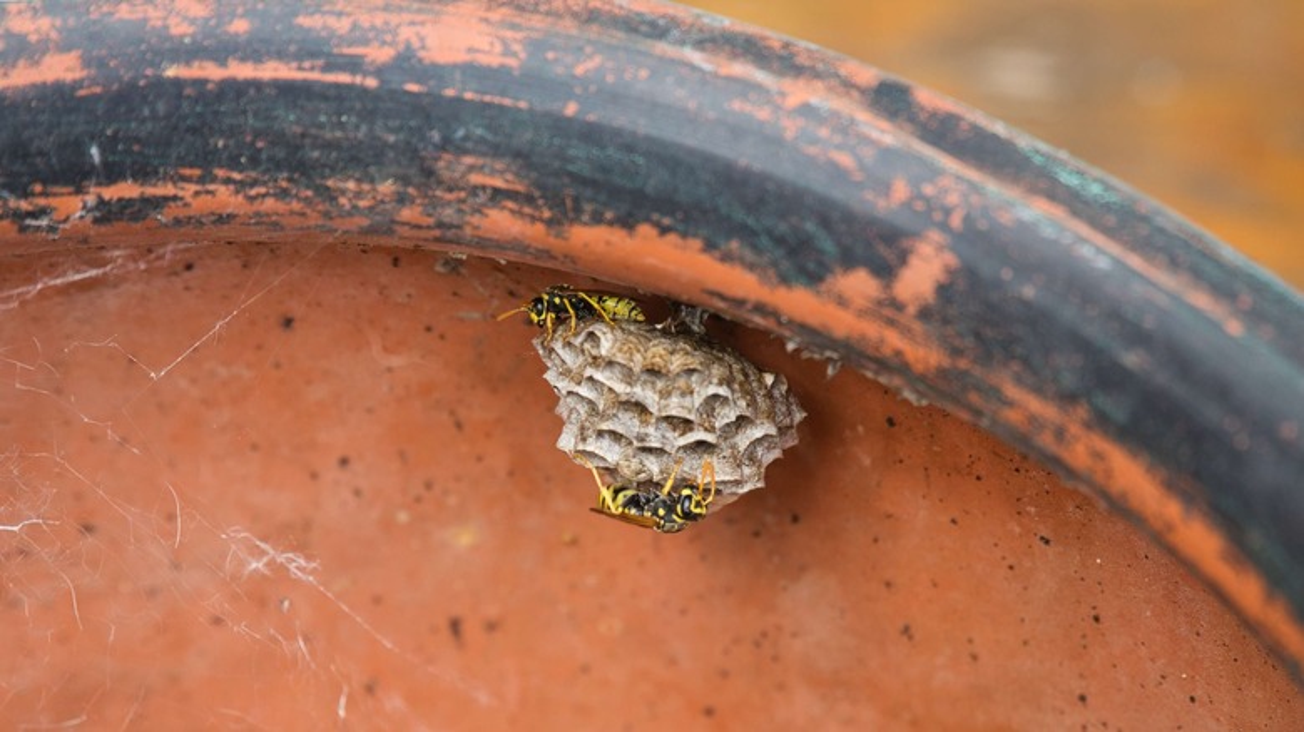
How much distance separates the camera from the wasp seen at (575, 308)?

It's about 197mm away.

